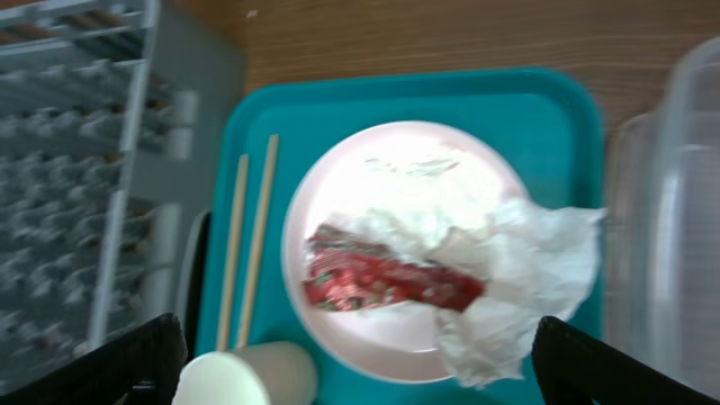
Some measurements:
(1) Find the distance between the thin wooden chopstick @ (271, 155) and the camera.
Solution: 33 centimeters
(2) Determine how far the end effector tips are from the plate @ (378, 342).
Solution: 20 centimeters
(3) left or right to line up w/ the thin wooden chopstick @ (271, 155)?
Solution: left
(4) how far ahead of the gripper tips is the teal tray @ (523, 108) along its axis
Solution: 20 centimeters
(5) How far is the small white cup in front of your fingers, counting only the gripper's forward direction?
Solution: 9 centimeters
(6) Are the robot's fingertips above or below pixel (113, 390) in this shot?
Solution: above
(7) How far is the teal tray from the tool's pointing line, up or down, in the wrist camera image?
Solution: 2 centimeters up
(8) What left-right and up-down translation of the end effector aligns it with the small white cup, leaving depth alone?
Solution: 6 centimeters left, 12 centimeters down
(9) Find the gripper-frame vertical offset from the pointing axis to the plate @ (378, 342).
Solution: 14 centimeters down
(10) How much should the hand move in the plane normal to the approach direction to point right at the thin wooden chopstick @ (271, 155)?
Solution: 8 centimeters left, 3 centimeters down
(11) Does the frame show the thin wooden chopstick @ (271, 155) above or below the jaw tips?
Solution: above
